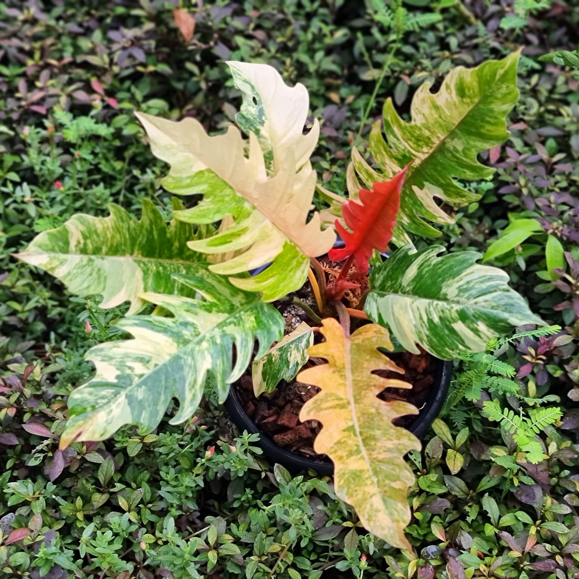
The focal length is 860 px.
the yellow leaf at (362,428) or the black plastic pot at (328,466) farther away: The black plastic pot
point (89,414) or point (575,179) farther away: Point (575,179)
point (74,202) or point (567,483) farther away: Point (74,202)
